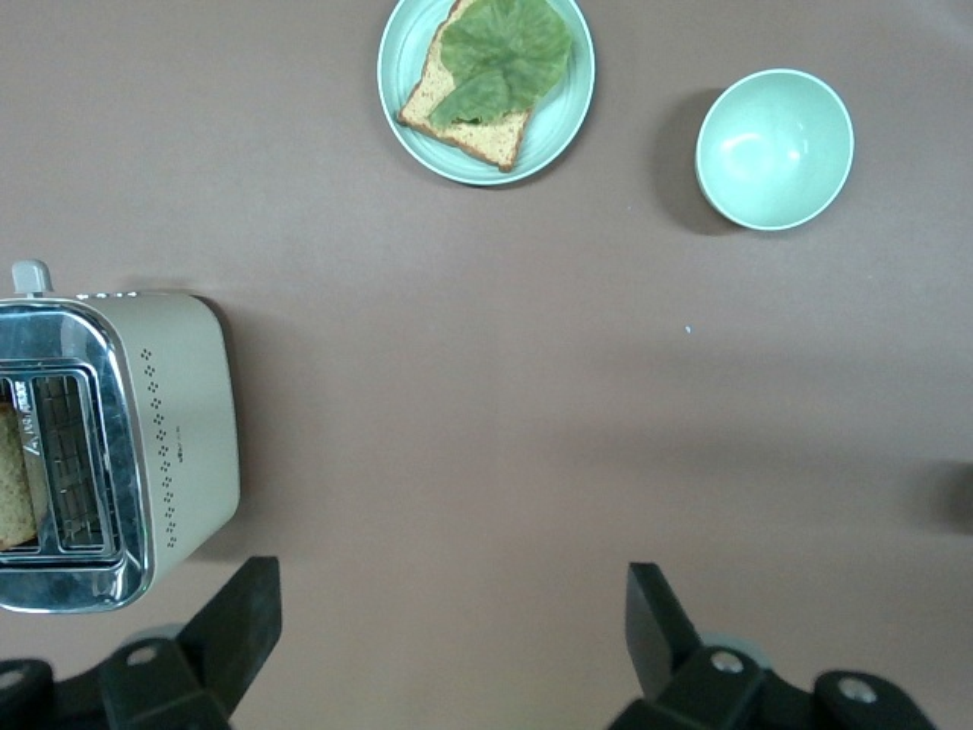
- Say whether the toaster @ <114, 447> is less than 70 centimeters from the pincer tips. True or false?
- true
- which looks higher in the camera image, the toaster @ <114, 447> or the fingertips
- the toaster @ <114, 447>
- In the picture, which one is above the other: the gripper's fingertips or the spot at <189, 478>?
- the spot at <189, 478>
